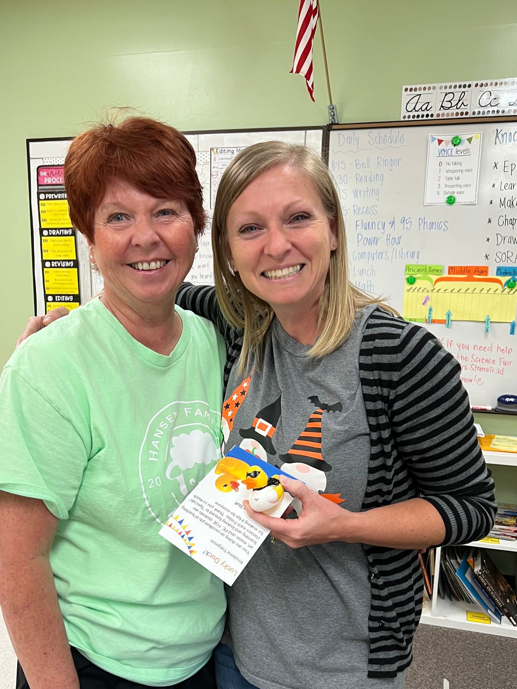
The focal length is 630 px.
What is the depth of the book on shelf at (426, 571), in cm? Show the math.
Edges: (427, 549), (427, 599)
Physical size ≈ 24.0 cm
Size in pixels = 599 − 549 = 50 px
Depth = focal length × physical size / size in pixels = 630 × 24.0 / 50 = 302.4 cm
